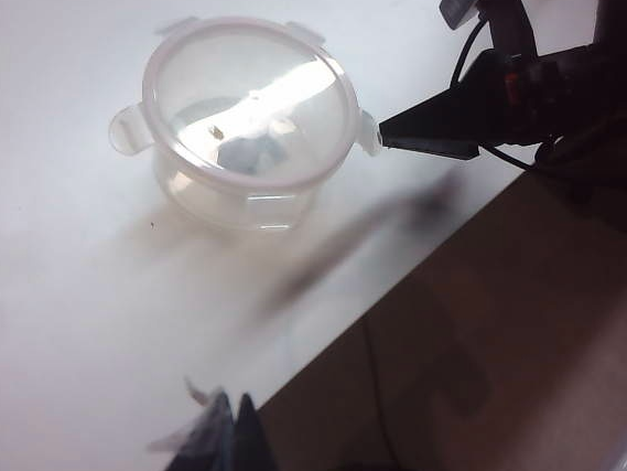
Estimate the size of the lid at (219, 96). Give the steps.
Actual size: about 15.5 cm
Edges: (143, 81), (357, 124)
Size in pixels = sqrt((357 - 143)^2 + (124 - 81)^2) = 218 px
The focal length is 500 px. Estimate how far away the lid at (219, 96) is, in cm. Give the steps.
Depth = focal length * actual size / size in pixels = 500 * 15.5 / 218 = 35.6 cm
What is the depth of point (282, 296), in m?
0.380
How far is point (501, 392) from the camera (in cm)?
120.0
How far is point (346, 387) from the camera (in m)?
1.123
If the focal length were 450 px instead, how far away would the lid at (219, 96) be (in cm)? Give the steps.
Depth = focal length * actual size / size in pixels = 450 * 15.5 / 218 = 32.0 cm
